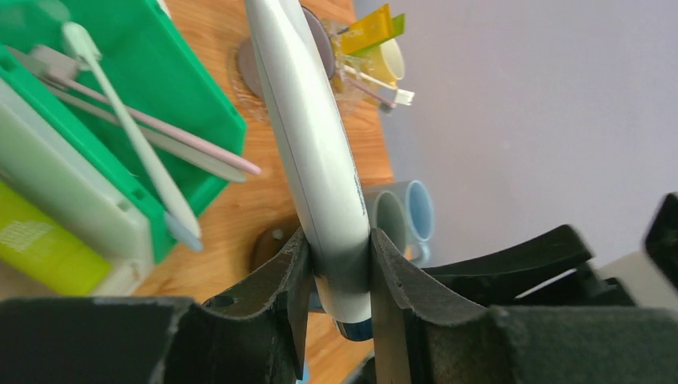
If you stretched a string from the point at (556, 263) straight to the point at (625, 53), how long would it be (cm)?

Roughly 58.3 cm in a straight line.

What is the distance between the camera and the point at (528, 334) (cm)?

Around 3.3 cm.

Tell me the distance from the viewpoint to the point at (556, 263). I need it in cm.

18.1 cm, roughly.

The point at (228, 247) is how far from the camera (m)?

About 0.357 m.

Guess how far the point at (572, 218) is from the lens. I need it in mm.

Approximately 631 mm.

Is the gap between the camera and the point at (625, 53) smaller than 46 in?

yes

